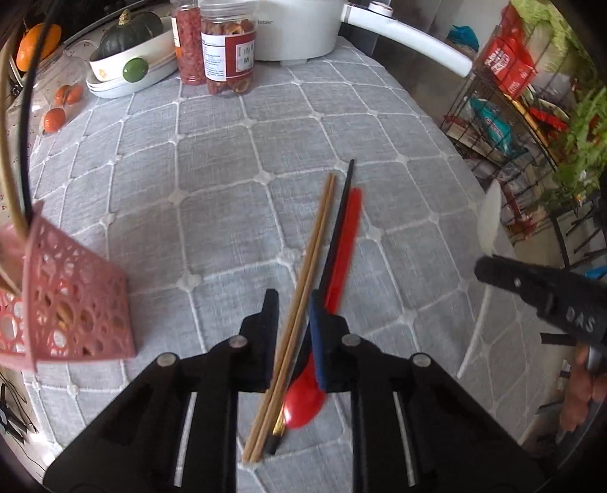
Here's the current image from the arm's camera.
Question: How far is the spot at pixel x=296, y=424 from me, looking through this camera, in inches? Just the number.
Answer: 4.4

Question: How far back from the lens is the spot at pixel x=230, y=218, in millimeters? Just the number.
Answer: 170

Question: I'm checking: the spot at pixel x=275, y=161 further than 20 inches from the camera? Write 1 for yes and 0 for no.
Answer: 0

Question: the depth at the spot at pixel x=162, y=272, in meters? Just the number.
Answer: 0.148

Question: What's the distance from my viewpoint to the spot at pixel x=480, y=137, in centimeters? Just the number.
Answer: 28.8

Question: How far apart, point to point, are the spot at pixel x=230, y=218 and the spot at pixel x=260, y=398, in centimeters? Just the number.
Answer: 13.0

